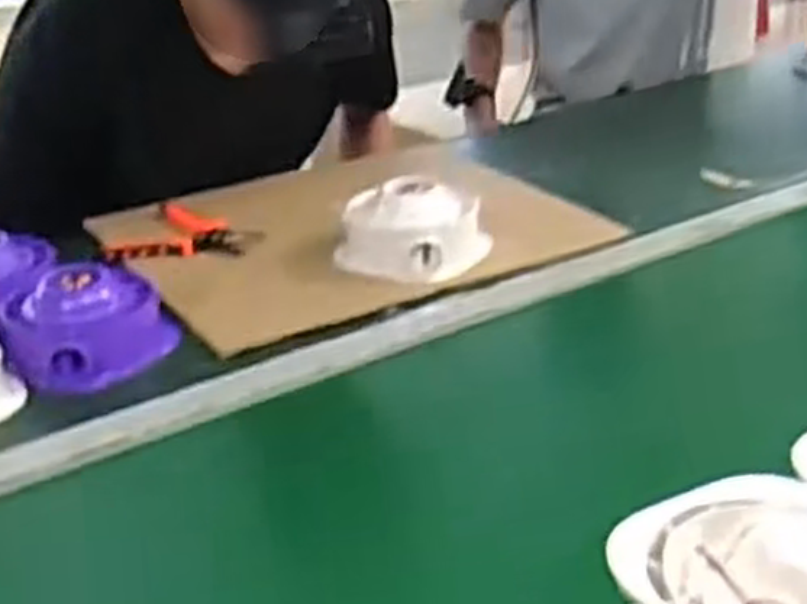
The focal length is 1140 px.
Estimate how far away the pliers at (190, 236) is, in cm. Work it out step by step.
Edge pixels: (104, 247), (259, 237)
Actual span across the line of sight ≈ 16.2 cm
Span in pixels = sqrt((259 - 104)^2 + (247 - 237)^2) = 155 px
Distance = focal length * actual span / span in pixels = 1140 * 16.2 / 155 = 119.1 cm
